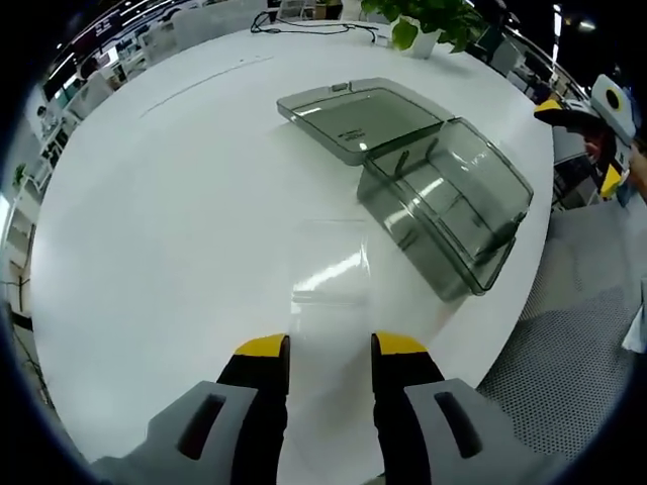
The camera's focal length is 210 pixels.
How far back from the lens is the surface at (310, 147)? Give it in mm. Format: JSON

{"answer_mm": 188}

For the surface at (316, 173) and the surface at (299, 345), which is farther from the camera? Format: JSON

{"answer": "surface at (316, 173)"}

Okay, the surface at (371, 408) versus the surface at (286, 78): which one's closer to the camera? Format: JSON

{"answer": "surface at (371, 408)"}

